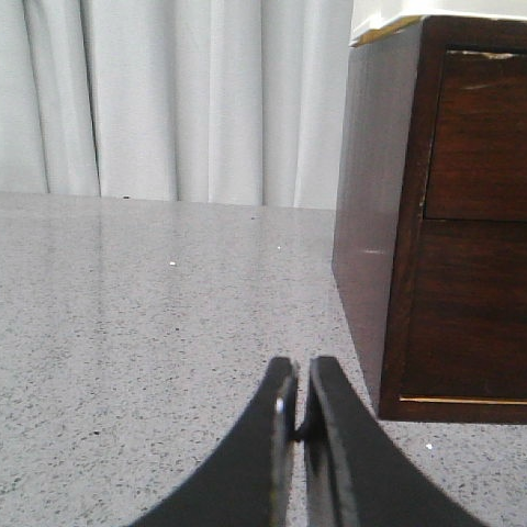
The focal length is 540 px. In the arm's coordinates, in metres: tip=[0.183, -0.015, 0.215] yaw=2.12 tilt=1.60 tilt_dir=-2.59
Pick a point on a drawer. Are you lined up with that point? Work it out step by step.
Drawer: pixel (495, 169)
Spot straight below the gripper: below the image
Error right in the image ~ 0.094 m
Error up in the image ~ 0.159 m
Image right, in the arm's axes = (cos(yaw), sin(yaw)) = (cos(2.12), sin(2.12)) = (-0.522, 0.853)
Image up, in the arm's axes = (-sin(yaw), cos(yaw)) = (-0.853, -0.522)
Move = error right * image right + error up * image up = 0.094 * (-0.522, 0.853) + 0.159 * (-0.853, -0.522) = (-0.185, -0.003) m
New position = tip + move = (0.183, -0.015) + (-0.185, -0.003) = (-0.002, -0.018) m
Distance to move = sqrt((-0.185)**2 + (-0.003)**2) = 0.185 m
Lined up (within 0.02 m)? 0.185 >= 0.02, so no
